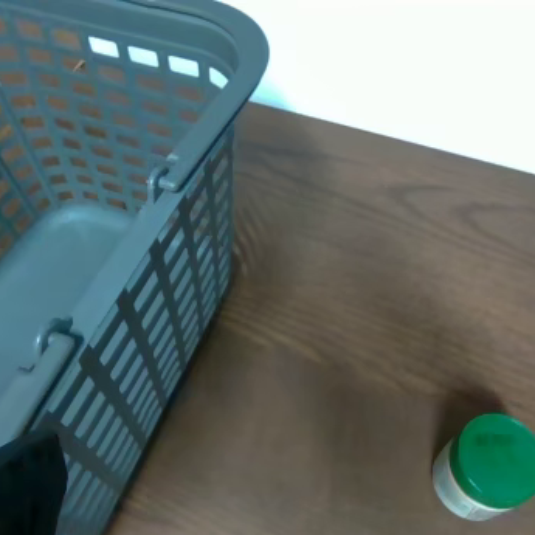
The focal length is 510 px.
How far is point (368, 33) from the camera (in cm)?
58.9
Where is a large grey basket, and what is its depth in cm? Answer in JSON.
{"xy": [19, 121], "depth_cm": 46.2}
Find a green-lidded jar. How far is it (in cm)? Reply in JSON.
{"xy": [487, 464], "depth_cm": 37.3}
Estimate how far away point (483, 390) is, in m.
0.49
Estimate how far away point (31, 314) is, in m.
0.50
